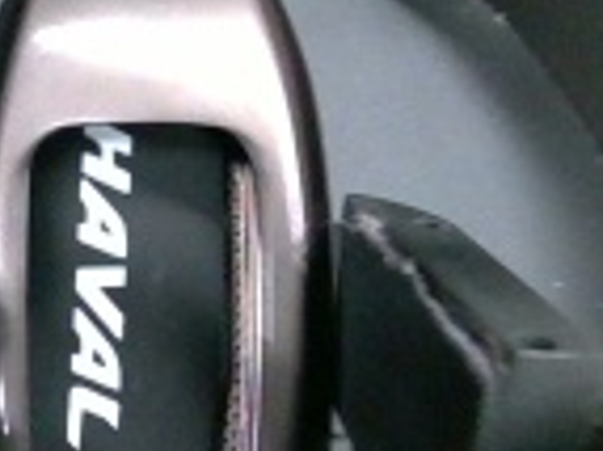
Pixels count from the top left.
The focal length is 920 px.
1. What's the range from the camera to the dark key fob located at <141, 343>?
0.089 m.
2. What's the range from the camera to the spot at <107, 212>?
0.089 m.
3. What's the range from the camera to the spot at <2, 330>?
0.085 m.
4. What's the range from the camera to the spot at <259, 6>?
0.095 m.
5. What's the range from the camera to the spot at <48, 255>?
0.087 m.
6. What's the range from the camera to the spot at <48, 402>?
0.085 m.
